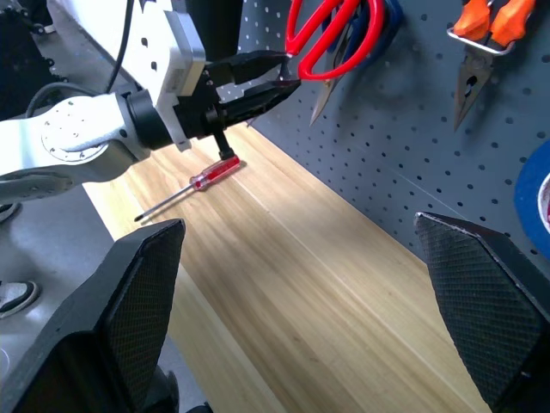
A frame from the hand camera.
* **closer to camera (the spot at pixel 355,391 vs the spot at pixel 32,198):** spot at pixel 32,198
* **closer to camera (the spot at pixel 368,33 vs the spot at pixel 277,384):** spot at pixel 368,33
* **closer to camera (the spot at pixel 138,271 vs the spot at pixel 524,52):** spot at pixel 138,271
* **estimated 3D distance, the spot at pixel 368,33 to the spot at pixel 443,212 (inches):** 8.0
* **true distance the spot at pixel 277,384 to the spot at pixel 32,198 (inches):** 11.1
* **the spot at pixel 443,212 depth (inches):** 14.1
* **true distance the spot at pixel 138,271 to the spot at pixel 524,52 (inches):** 10.7
